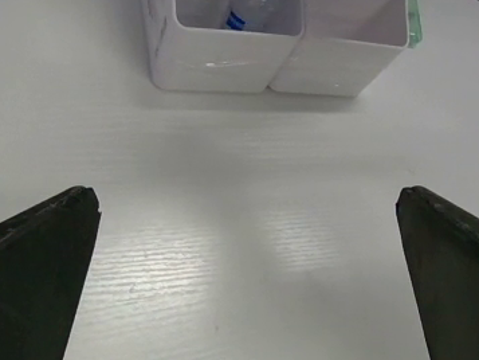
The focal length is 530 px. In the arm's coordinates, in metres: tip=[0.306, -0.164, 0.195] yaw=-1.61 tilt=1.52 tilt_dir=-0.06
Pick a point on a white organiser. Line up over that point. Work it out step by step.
White organiser: pixel (338, 27)
Where the gripper would land: (134, 352)
Gap right in the picture: about 0.121 m
Gap up in the picture: about 0.253 m
Picture right, in the arm's axes = (cos(yaw), sin(yaw)) = (cos(-1.61), sin(-1.61)) = (-0.039, -0.999)
Picture up, in the arm's axes = (-sin(yaw), cos(yaw)) = (0.999, -0.039)
Move = gap right * picture right + gap up * picture up = 0.121 * (-0.039, -0.999) + 0.253 * (0.999, -0.039) = (0.248, -0.131) m
Target = tip + move = (0.306, -0.164) + (0.248, -0.131) = (0.554, -0.295) m
Length of the move = sqrt(0.248^2 + (-0.131)^2) = 0.280 m
Already lined up (within 0.02 m)? 0.280 >= 0.02, so no
